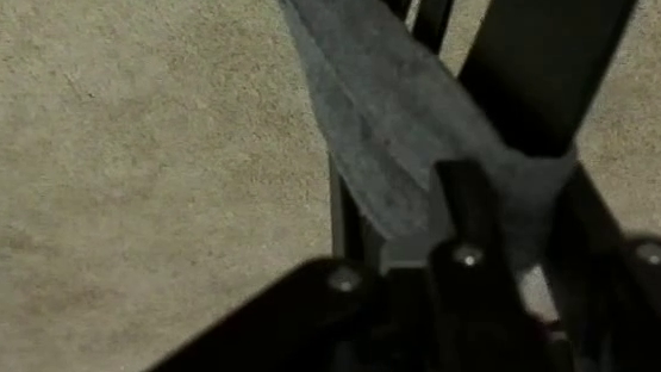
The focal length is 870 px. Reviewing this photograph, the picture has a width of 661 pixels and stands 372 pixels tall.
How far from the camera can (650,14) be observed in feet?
3.587

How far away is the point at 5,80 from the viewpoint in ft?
4.491

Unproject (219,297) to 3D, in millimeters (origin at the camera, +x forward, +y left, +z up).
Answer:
(1657, 207, -207)

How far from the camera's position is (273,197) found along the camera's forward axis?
1447 millimetres

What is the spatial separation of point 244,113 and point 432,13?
1.111 m

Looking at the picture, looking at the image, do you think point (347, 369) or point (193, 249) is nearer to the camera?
point (347, 369)

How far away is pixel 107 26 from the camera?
1258mm

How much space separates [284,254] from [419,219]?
4.502 ft

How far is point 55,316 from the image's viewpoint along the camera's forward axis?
5.930 ft

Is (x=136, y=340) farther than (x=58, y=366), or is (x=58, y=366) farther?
(x=58, y=366)

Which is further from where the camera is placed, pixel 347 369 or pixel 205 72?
pixel 205 72

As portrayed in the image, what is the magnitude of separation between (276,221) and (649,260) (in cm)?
136.3

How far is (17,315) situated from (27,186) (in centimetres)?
41.3

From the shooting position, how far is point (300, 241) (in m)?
1.509

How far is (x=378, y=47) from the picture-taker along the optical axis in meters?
0.195

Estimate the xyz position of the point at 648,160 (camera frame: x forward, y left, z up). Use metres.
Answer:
(1.252, -0.461, 0.038)

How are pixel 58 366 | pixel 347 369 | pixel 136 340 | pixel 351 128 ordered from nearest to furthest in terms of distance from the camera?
1. pixel 347 369
2. pixel 351 128
3. pixel 136 340
4. pixel 58 366

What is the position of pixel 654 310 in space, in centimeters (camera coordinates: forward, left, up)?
(11.3, -4.2, -1.6)

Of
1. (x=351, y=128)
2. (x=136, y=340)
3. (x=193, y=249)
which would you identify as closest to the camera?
(x=351, y=128)

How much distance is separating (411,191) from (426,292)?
0.196 ft

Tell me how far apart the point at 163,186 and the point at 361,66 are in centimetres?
131.4

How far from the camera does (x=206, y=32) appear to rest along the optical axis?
48.62 inches

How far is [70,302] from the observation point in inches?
69.45
